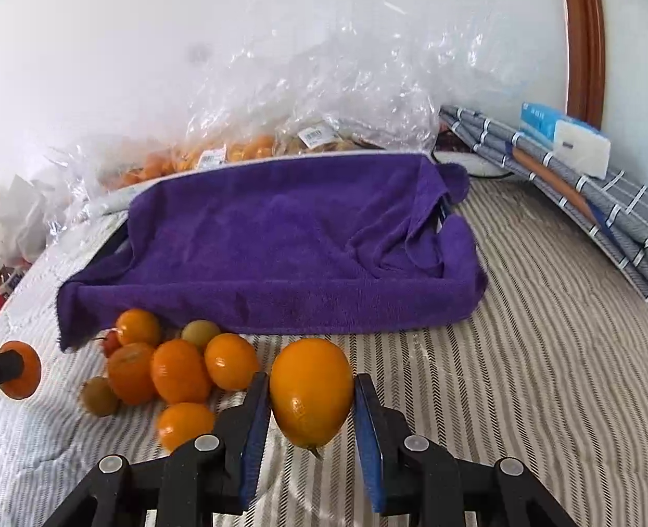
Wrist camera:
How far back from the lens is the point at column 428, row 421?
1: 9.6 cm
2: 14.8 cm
2: 14.8 cm
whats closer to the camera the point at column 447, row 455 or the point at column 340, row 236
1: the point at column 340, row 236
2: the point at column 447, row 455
2: the point at column 447, row 455
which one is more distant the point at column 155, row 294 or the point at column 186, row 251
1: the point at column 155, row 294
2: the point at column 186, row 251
2: the point at column 186, row 251
